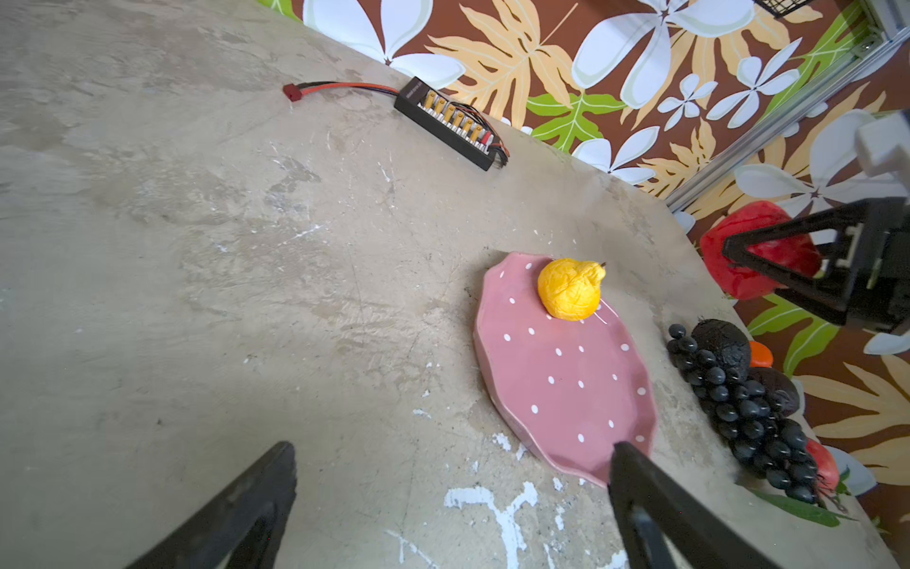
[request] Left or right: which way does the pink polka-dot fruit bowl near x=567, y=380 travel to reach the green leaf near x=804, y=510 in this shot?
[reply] right
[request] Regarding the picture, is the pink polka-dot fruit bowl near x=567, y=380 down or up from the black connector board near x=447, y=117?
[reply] down
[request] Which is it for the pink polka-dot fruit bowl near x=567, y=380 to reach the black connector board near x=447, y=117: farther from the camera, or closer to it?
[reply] farther
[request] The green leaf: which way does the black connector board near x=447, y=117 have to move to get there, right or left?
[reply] right
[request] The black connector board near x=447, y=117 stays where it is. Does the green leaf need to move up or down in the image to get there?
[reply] up
